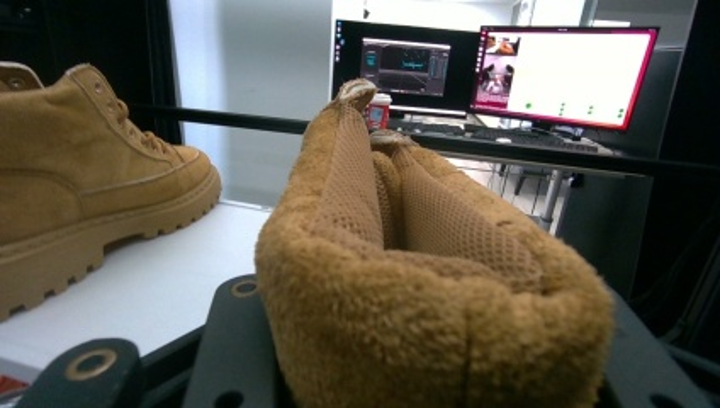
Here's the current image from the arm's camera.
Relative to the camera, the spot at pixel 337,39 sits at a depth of 1.5 m.
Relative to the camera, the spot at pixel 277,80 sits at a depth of 1.6 m.
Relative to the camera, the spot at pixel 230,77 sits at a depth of 1.7 m.
